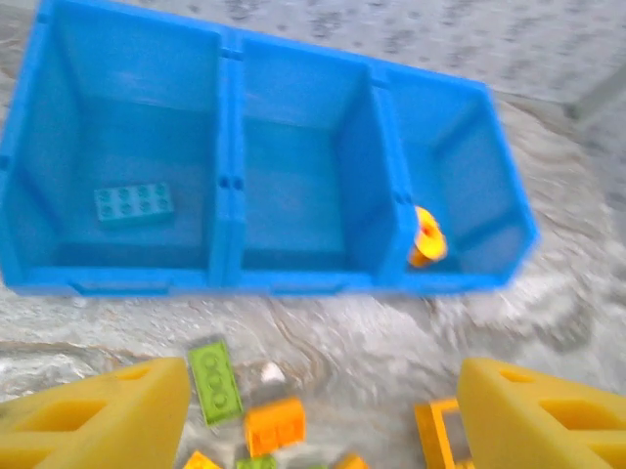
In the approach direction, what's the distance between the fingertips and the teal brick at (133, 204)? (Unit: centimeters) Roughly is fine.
26 centimeters.
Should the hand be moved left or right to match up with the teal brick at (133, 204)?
Left.
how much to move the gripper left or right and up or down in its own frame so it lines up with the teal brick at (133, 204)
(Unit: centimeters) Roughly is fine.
Left: 17 centimeters and down: 5 centimeters.
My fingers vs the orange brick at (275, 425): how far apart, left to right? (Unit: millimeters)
Left: 37 millimeters.
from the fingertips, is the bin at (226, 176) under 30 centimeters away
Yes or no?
Yes.
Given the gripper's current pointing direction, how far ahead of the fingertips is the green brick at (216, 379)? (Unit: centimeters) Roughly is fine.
17 centimeters.
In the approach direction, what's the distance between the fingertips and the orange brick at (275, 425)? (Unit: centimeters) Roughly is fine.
14 centimeters.
